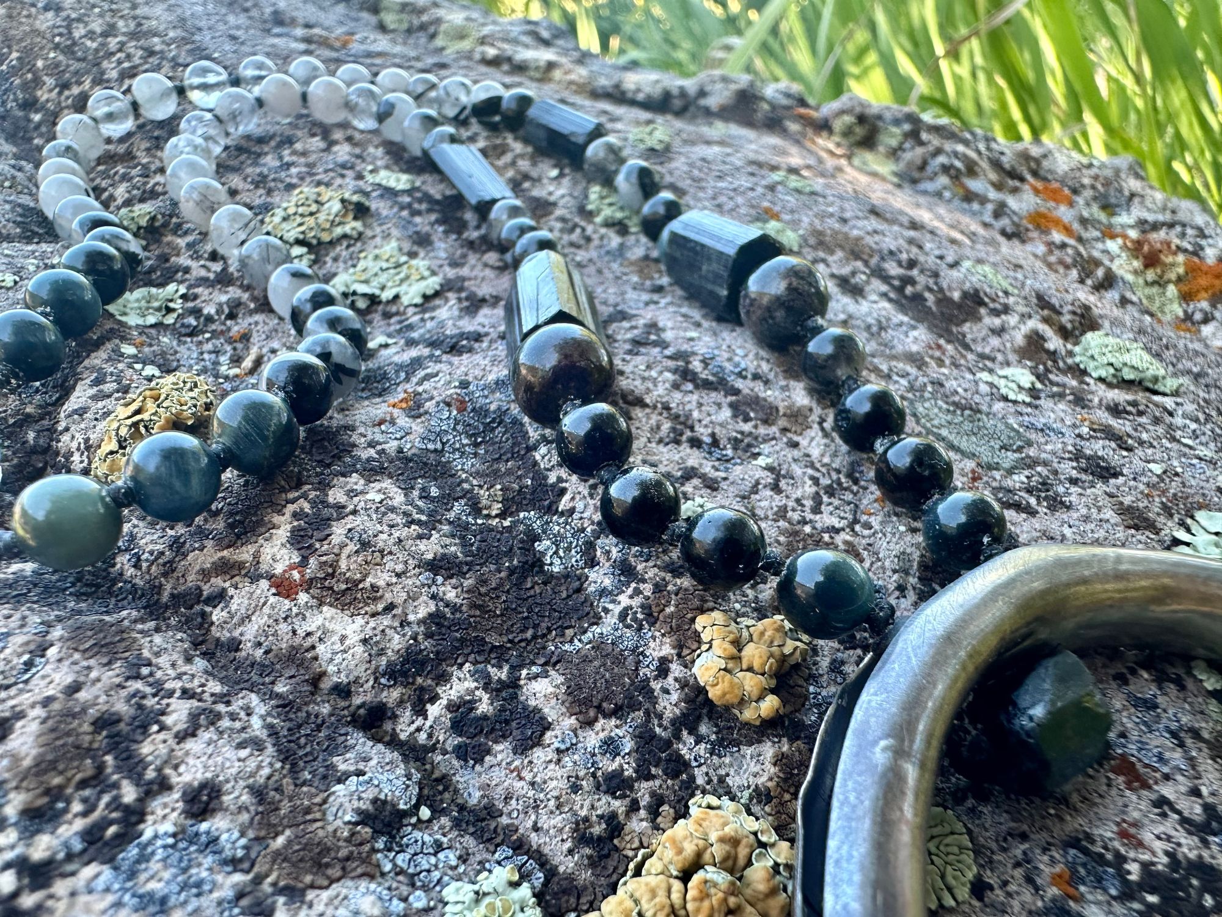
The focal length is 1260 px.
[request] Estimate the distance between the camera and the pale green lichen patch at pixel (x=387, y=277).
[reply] 5.6 in
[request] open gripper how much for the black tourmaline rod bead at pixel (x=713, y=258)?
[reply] 0.4 in
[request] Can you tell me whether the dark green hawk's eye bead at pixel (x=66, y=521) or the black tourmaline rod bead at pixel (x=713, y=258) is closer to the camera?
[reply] the dark green hawk's eye bead
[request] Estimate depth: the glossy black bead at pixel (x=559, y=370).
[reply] 4.7 in
